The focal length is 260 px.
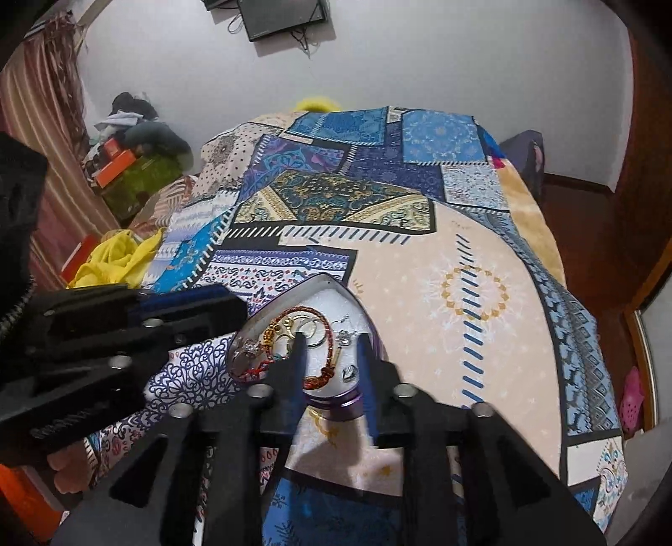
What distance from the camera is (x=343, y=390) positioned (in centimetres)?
12.3

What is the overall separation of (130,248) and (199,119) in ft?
3.73

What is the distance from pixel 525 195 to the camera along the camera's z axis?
1.247 feet

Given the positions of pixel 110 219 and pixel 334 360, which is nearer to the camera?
pixel 334 360

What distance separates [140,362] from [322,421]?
11.1cm

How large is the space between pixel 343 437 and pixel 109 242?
76.8 cm

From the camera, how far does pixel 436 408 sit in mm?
68

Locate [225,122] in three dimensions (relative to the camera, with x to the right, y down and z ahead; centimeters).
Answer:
(-60.7, -92.6, 126.4)

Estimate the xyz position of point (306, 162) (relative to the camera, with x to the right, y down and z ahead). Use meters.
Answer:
(-0.042, -0.237, 0.495)

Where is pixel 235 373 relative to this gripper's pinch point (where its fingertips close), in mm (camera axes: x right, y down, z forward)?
(-60, 25, 22)

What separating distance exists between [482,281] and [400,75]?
125.9cm

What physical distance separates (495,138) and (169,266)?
1.54m

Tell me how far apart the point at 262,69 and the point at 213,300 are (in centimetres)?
143.9

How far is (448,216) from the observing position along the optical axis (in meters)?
0.25

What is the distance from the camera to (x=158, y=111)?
3.877 feet

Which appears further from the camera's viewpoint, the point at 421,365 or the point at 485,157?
the point at 485,157

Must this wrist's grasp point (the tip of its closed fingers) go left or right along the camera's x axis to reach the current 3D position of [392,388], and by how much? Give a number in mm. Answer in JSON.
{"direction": "right", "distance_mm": 21}

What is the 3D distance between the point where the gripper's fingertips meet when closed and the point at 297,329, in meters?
0.05

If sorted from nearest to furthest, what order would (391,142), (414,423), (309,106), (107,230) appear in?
(414,423) < (391,142) < (309,106) < (107,230)

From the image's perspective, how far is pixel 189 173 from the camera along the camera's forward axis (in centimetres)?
156.9

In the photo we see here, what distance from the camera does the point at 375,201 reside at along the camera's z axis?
27.6 cm

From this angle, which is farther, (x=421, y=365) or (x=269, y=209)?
(x=269, y=209)

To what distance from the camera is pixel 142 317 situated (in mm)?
100

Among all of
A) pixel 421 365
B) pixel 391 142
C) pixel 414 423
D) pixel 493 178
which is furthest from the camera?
pixel 391 142

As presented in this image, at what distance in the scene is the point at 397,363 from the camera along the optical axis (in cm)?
15.3

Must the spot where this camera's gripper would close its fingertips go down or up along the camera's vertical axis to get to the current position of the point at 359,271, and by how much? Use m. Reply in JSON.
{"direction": "up", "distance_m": 0.042}

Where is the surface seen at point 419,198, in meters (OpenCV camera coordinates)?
(0.110, -0.095, 0.284)
